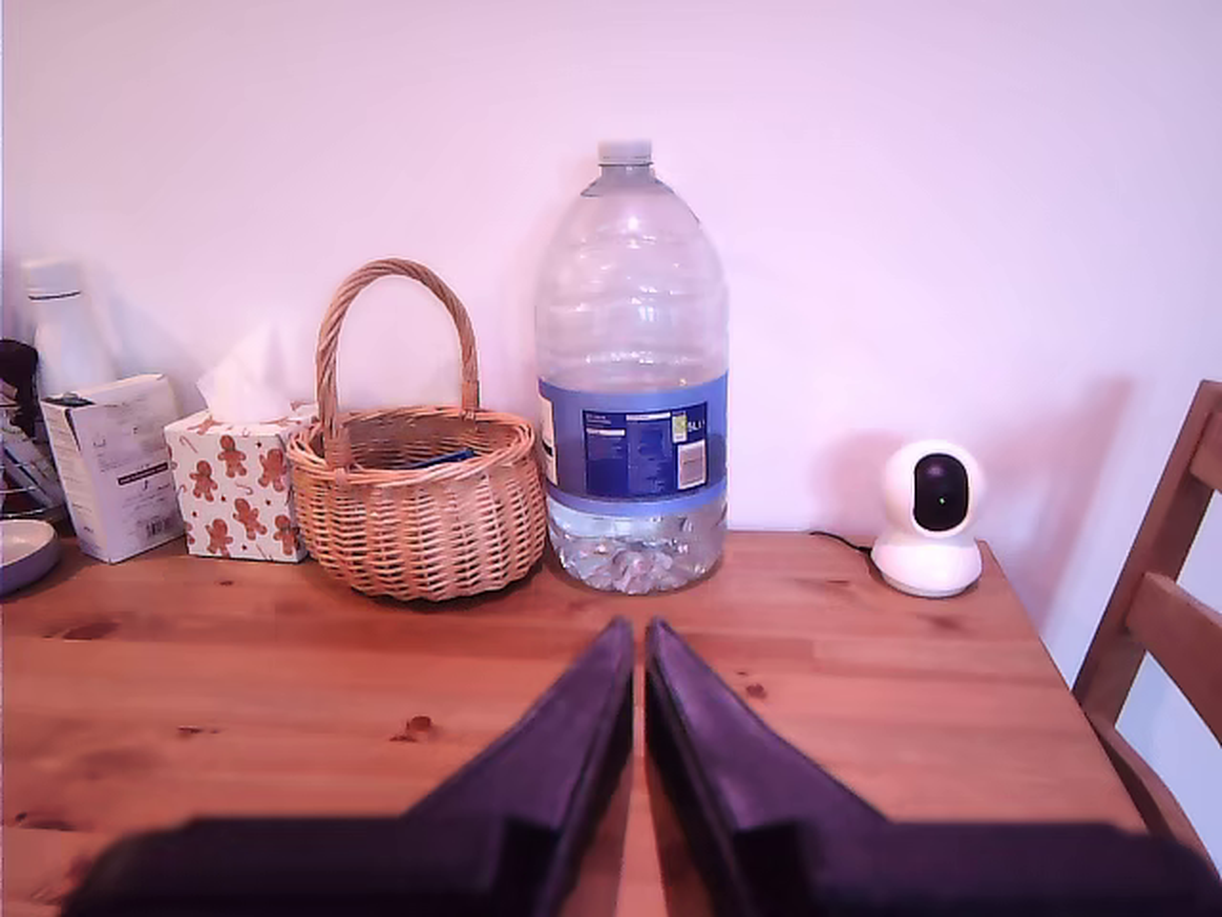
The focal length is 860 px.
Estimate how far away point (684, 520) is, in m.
0.680
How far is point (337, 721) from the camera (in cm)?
56.2
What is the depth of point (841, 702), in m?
0.560
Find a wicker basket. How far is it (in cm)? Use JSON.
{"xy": [451, 530], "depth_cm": 66.0}
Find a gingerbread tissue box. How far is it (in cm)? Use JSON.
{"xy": [231, 467], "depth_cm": 75.4}
